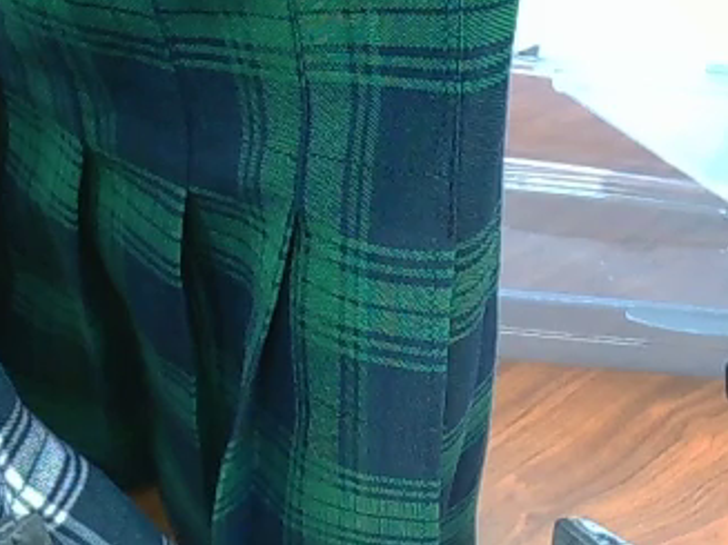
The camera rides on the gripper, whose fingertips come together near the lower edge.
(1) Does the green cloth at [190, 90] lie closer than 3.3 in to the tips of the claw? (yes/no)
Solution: no
